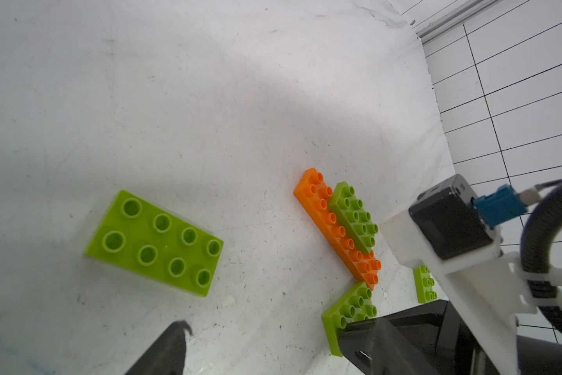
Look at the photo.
- How far laterally do the gripper fingers have to travel to be aligned with the orange brick at 312,193?
- right: 1.6 in
- How far laterally do the gripper fingers have to travel to be aligned with the green brick at 346,206?
- right: 2.9 in
- How far laterally do the gripper fingers have to travel to be aligned with the lime-green lego brick at 143,240?
- left: 2.4 in
- How far does the TCP still need to travel forward to reach the level of the orange brick at 312,193?
- about 5.3 in
- How much reach is still needed along the approach axis to get level with the green brick at 346,206?
- about 5.5 in
- Robot, how far forward along the tool axis is the lime-green lego brick at 143,240 from your fingertips?
- about 1.6 in
